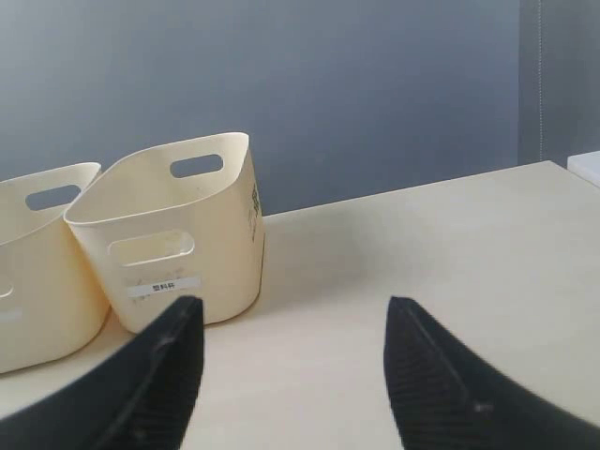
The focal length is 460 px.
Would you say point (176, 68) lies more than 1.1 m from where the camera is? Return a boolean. False
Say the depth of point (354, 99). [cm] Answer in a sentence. In camera coordinates, point (354, 99) has a depth of 92.7 cm.
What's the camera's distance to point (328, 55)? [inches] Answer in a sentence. The camera sees point (328, 55) at a depth of 35.0 in.
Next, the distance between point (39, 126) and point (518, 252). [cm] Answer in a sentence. Going straight from point (39, 126) to point (518, 252) covers 87.7 cm.
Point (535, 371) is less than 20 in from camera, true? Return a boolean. True
